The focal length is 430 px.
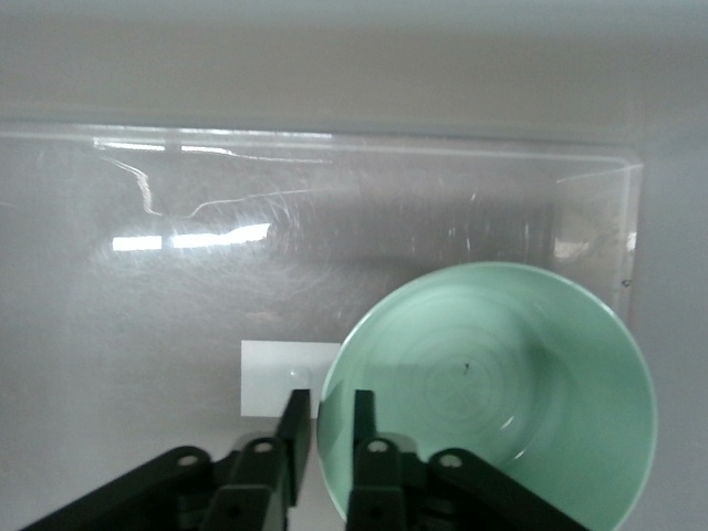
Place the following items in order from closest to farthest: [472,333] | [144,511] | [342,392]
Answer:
[144,511] < [342,392] < [472,333]

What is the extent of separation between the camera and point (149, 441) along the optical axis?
0.651 feet

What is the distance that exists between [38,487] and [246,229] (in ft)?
0.513

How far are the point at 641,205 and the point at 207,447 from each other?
0.741 feet

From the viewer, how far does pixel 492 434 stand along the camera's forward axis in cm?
19.9

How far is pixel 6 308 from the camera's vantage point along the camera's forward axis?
19.2cm

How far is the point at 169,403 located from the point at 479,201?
0.168 meters

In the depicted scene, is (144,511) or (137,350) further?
(137,350)

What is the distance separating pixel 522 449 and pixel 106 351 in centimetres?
19.6

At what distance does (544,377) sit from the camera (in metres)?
0.193

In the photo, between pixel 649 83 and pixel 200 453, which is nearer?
pixel 200 453

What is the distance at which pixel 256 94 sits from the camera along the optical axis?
179 millimetres

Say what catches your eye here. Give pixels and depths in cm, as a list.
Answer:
- white label (277,376): 19.6 cm

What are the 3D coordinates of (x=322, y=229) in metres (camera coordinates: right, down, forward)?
(-0.016, -0.018, 0.191)

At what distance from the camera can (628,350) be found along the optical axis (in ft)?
0.486

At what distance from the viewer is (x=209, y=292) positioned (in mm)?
193

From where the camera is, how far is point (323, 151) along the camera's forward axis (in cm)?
18.7

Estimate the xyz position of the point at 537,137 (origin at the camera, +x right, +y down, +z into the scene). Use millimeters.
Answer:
(77, -57, 184)
